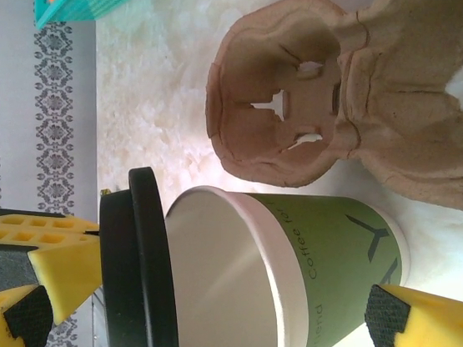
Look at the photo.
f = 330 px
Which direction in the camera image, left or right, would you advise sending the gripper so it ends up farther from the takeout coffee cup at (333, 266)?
left
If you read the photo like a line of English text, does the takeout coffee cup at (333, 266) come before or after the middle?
after
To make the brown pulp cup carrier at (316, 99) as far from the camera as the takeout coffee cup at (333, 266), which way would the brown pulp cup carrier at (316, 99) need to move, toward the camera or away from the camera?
toward the camera
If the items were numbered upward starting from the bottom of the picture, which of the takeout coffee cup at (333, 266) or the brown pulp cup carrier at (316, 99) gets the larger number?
the brown pulp cup carrier
